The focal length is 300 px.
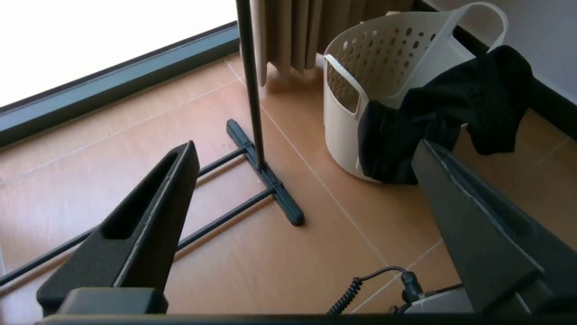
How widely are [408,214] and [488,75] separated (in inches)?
16.44

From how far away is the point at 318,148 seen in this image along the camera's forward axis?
3.232 ft

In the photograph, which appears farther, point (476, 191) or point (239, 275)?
point (239, 275)

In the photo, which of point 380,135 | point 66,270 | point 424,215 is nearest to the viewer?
point 66,270

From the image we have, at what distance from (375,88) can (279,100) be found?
342 millimetres

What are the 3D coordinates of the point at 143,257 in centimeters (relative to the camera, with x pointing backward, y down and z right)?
(-13.6, 4.4, -6.5)

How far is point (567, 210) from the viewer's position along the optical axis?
2.801 ft

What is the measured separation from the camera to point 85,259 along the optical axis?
0.127 metres

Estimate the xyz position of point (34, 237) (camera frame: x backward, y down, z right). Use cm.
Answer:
(-85.3, 22.0, -72.8)

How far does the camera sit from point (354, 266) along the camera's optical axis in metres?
0.790

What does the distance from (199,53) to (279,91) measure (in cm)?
36.8

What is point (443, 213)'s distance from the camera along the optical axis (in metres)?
0.180

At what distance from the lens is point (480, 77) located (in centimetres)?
62.5

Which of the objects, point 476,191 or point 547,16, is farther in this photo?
point 547,16

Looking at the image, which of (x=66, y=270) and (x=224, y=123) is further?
(x=224, y=123)

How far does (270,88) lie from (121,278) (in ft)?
3.428

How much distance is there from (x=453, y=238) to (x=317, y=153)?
2.657 feet

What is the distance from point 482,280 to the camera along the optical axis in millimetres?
143

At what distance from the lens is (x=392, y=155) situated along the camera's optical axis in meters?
0.620

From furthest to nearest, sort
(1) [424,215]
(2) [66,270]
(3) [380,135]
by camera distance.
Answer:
(1) [424,215] → (3) [380,135] → (2) [66,270]

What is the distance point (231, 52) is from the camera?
1.225 metres

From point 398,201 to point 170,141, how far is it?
767 millimetres

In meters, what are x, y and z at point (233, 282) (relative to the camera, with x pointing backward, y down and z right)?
(-0.782, 0.318, -0.138)
